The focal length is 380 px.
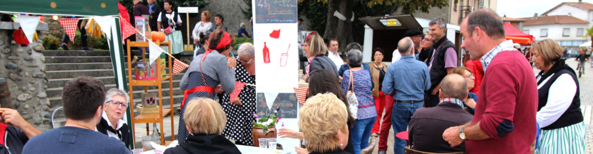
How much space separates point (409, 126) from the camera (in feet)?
9.95

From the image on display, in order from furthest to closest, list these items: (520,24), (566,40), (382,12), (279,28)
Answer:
(566,40), (520,24), (382,12), (279,28)

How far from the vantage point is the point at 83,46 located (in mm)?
9758

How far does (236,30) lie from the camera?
1727 centimetres

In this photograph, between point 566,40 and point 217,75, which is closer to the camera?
point 217,75

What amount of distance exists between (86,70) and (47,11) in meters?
5.18

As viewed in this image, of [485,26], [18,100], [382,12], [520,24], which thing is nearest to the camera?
[485,26]

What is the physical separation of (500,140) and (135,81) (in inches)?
159

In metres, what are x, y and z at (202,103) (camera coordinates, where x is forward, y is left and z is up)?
(2.51, 0.62, -0.17)

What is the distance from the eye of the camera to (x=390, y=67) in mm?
4688

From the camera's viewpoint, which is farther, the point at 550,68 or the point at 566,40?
the point at 566,40

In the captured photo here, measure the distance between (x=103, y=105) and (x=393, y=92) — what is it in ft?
11.3

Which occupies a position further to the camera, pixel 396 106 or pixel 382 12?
pixel 382 12

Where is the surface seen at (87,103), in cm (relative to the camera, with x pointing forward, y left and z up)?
(196, 107, -14)

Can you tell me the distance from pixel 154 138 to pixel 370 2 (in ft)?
35.8

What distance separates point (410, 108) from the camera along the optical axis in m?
4.53

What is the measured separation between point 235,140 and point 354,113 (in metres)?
1.52

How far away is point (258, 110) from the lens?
4.31m

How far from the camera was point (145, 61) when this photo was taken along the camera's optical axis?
16.4 ft

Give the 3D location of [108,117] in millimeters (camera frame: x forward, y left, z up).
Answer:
(3174, 1555, -333)

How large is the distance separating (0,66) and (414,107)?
5.35 meters

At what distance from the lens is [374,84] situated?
6.11 meters

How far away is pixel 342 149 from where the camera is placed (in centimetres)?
233
